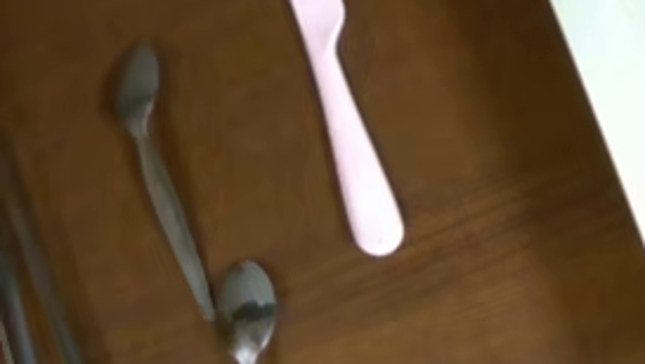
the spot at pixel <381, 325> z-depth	335 mm
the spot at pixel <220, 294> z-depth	348 mm
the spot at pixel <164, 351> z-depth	355 mm
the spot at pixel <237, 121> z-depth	352 mm
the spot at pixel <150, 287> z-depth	358 mm
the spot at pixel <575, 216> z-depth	320 mm
